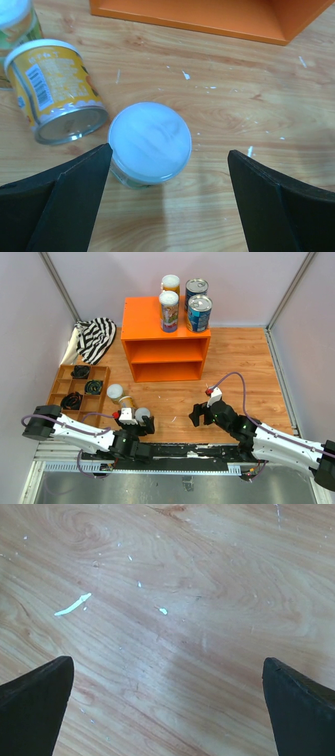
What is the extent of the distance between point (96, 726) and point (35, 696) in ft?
0.411

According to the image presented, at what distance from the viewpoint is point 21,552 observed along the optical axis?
26.4cm

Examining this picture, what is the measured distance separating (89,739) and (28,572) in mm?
138

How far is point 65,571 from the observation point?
0.250 metres

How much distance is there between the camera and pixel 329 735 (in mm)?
81

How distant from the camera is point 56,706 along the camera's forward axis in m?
0.135

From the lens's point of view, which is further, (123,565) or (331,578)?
(123,565)

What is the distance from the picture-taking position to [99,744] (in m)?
0.232

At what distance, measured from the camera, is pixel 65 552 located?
0.252 m

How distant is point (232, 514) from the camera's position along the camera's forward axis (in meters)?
0.214

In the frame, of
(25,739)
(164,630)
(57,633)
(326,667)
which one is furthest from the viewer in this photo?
(57,633)

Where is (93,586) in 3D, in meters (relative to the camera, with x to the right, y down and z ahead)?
(-0.055, -0.032, 0.242)

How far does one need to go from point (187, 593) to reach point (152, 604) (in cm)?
2.6

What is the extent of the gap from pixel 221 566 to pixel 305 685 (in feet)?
0.411

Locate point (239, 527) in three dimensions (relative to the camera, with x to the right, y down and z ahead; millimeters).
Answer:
(48, -68, 212)

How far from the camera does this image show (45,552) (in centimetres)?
25.7

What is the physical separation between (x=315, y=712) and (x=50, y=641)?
0.207 metres

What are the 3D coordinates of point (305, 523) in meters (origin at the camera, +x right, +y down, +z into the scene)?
(0.088, -0.067, 0.199)

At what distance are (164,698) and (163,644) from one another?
0.035 metres

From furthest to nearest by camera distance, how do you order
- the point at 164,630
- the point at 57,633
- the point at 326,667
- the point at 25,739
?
1. the point at 57,633
2. the point at 164,630
3. the point at 326,667
4. the point at 25,739

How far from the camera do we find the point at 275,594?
0.202 m

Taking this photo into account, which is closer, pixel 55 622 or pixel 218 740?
pixel 218 740
